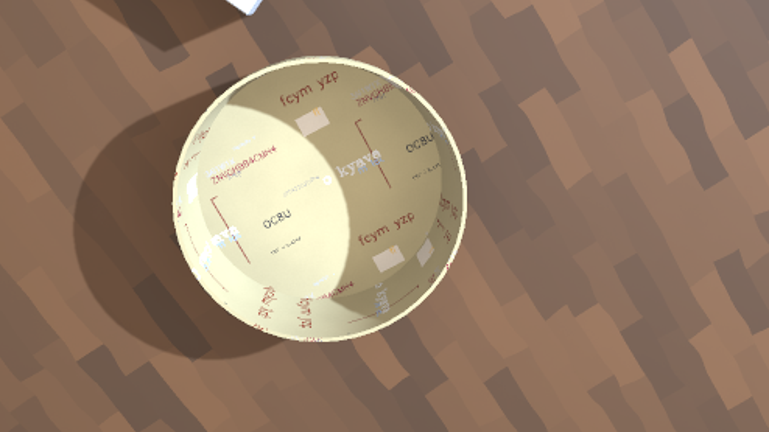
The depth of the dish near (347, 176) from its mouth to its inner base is 0.038 m.
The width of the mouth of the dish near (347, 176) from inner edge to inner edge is 0.118 m.
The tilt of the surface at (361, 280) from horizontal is 1 degree.
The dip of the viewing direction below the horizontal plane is 73 degrees.
